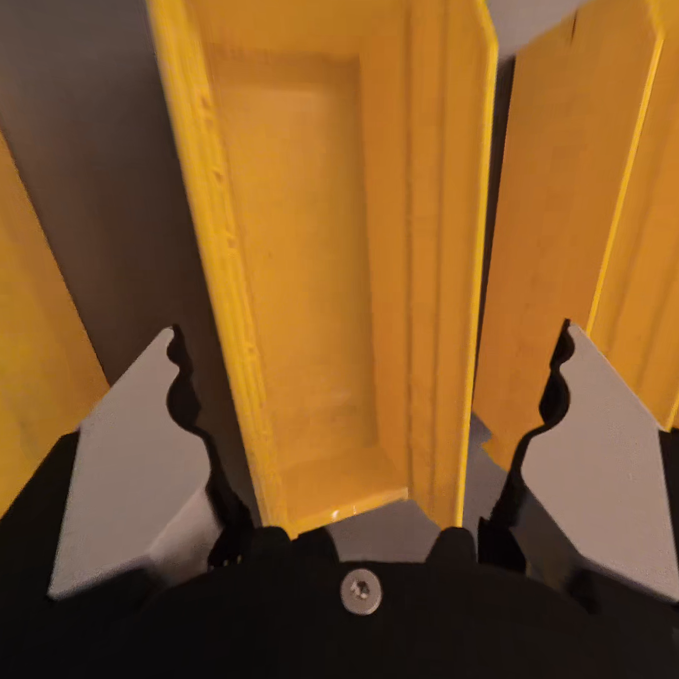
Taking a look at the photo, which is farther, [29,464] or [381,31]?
[381,31]

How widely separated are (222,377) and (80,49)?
6.81 inches

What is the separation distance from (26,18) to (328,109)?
0.130 metres

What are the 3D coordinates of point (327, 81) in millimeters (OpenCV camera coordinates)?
(-5, -140, 196)

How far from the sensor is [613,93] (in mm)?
153

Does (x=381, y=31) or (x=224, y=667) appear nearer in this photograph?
(x=224, y=667)

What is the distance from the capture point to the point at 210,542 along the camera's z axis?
0.073 m

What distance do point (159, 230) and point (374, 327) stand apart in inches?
5.52

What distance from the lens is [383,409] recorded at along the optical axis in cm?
26.7

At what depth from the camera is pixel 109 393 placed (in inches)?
3.83

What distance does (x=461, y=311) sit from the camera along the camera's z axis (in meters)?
0.160

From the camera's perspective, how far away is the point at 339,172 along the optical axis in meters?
0.215

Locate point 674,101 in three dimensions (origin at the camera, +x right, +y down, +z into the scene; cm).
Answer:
(20.7, -14.7, 20.3)

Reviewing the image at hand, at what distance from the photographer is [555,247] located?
0.195 m

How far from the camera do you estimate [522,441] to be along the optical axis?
7.5cm

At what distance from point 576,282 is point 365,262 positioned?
0.125 m

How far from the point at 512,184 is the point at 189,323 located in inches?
8.87

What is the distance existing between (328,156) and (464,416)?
165 millimetres

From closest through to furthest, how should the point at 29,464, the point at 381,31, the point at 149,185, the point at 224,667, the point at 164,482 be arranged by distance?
the point at 224,667 < the point at 164,482 < the point at 29,464 < the point at 381,31 < the point at 149,185

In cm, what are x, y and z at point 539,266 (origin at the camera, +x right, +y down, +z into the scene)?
(12.4, -4.5, 21.0)

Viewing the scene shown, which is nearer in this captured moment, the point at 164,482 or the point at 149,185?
the point at 164,482

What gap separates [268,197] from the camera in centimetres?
20.9

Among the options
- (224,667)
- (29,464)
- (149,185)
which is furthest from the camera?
(149,185)
